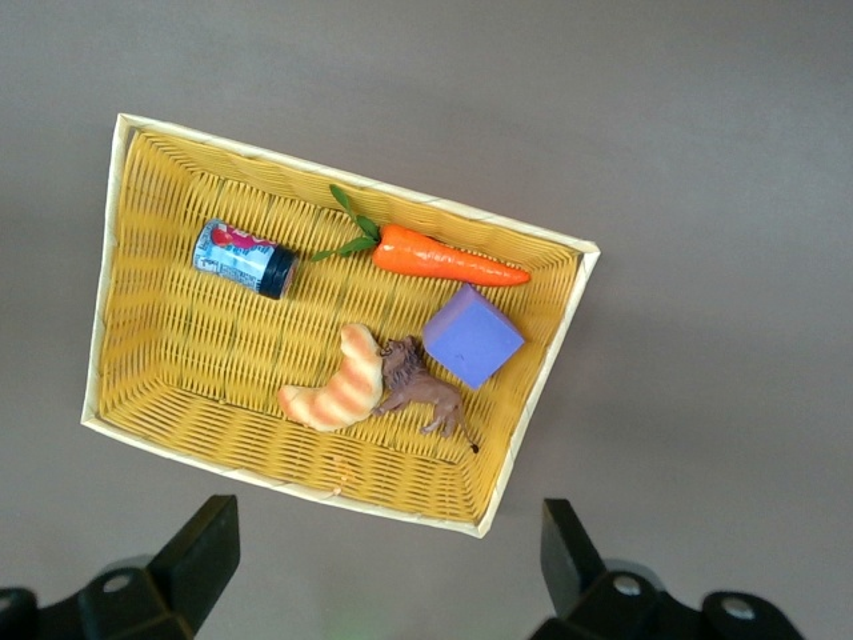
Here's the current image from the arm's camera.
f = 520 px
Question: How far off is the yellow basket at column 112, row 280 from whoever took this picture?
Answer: Looks like 0.429 m.

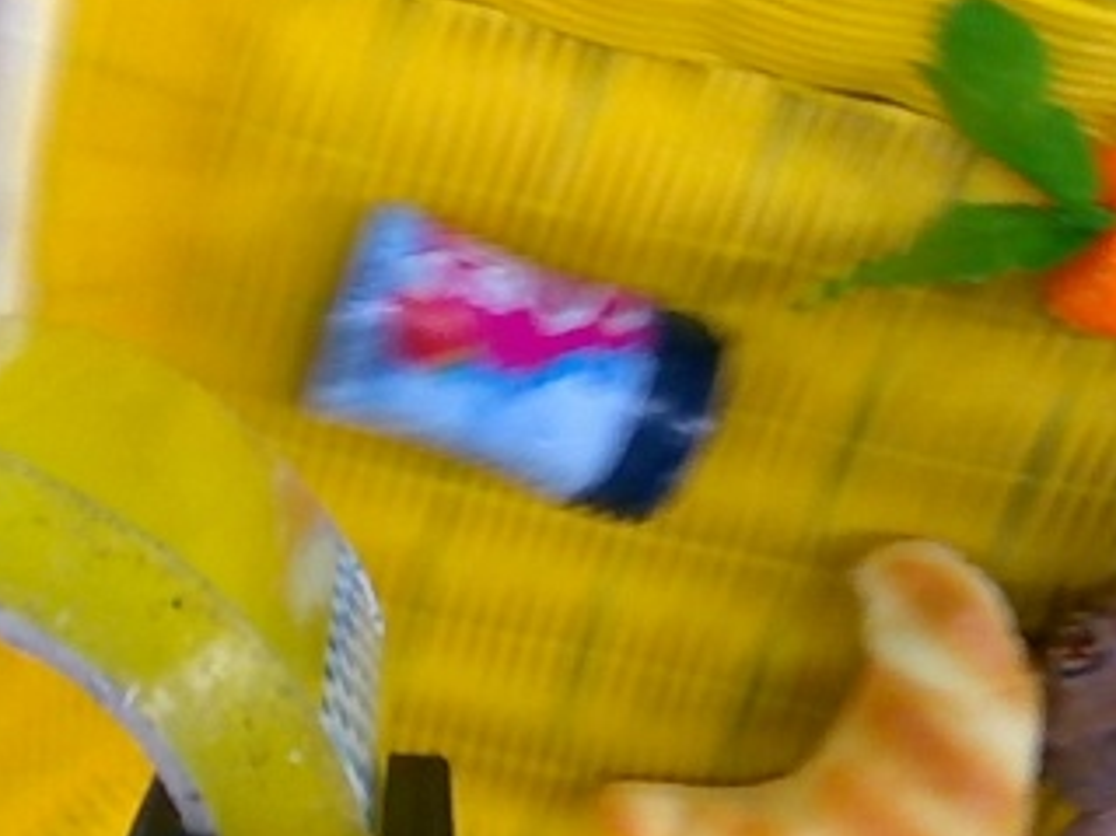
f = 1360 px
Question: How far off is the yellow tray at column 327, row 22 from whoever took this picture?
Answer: Looks like 0.298 m.

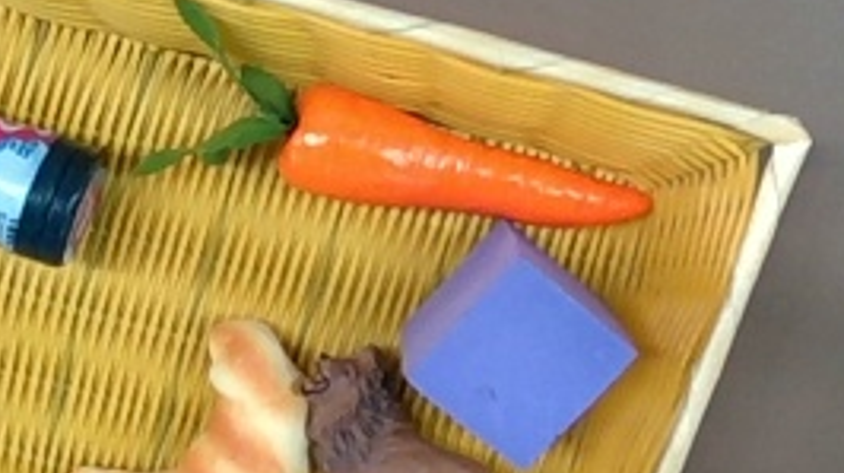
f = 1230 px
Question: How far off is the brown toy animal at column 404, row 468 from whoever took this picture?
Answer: Looks like 0.492 m.

